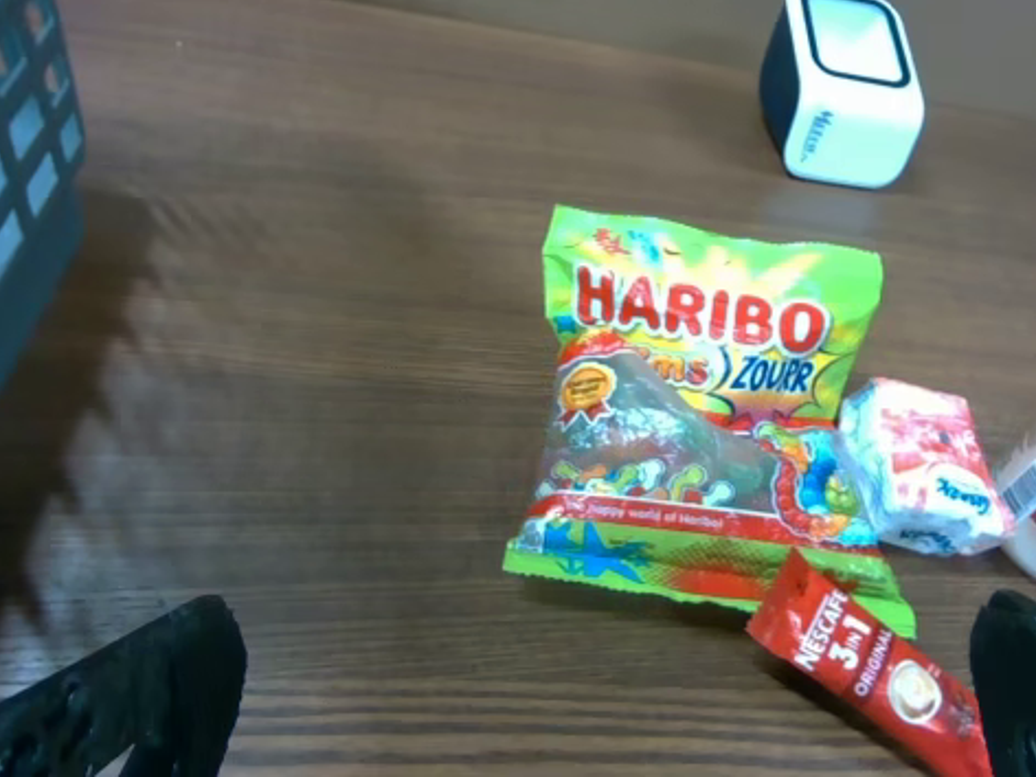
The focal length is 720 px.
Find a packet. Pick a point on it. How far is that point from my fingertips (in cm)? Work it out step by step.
Where the fingertips would meet: pixel (606, 635), depth ~ 9.5 cm
Packet: pixel (813, 624), depth ~ 22.7 cm
Forward = object depth - fingertip depth = 22.7 - 9.5 = 13.2 cm
Right of the fingertips ~ 6.5 cm
Down from the fingertips ~ 4.3 cm
Straight-line distance = sqrt(forward**2 + right**2 + down**2) = sqrt(13.2**2 + 6.5**2 + 4.3**2) = 15.3 cm
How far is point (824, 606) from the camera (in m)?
0.231
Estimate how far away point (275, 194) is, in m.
0.356
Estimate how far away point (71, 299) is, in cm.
28.5
